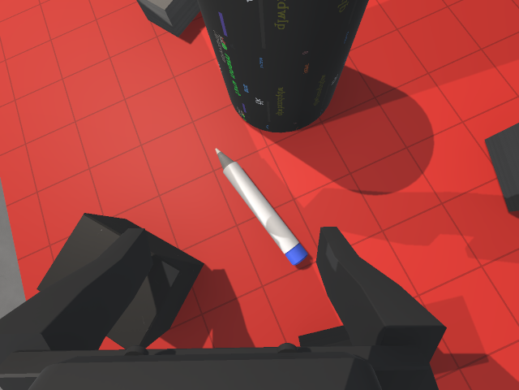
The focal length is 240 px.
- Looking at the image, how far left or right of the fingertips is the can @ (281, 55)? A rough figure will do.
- Right 2 cm
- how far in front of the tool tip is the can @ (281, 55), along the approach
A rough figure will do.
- About 2 cm
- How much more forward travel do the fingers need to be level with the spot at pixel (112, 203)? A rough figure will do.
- About 6 cm
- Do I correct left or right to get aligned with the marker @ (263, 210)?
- Right
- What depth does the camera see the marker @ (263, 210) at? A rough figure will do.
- About 14 cm
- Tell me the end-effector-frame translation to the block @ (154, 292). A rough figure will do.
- Left 4 cm; down 2 cm; back 1 cm
